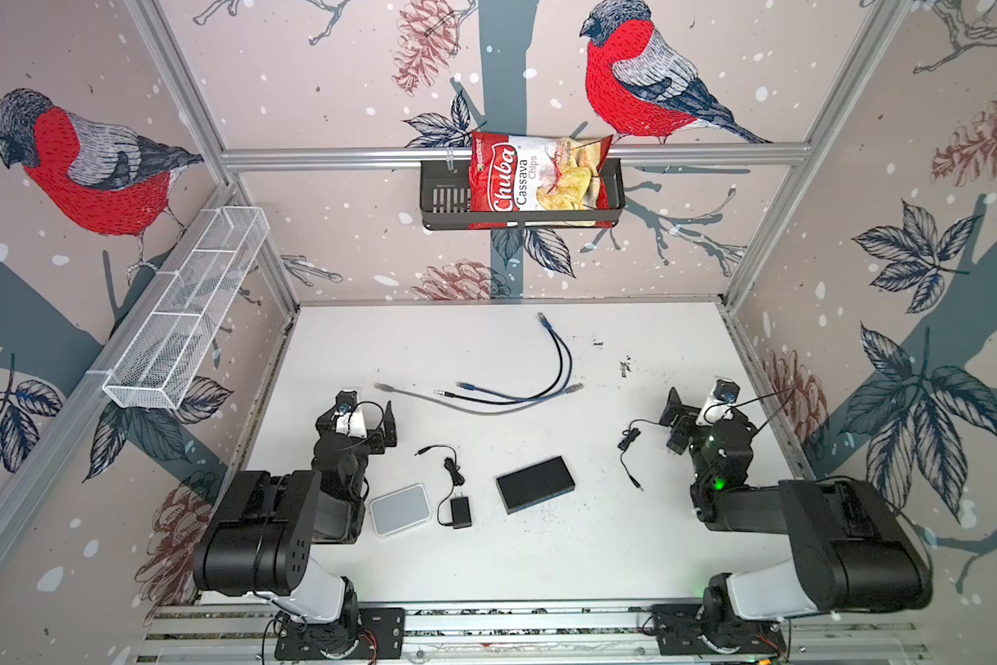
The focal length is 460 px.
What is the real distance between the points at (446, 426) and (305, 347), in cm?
42.6
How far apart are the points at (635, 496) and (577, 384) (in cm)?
27.3
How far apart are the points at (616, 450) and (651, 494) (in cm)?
10.7
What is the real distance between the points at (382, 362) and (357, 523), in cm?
47.5
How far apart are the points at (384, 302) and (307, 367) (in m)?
0.290
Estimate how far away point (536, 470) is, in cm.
91.2
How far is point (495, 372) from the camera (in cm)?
109.4
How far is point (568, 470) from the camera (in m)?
0.908
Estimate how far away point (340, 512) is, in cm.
65.9
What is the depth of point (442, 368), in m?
1.106
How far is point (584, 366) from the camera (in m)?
1.114
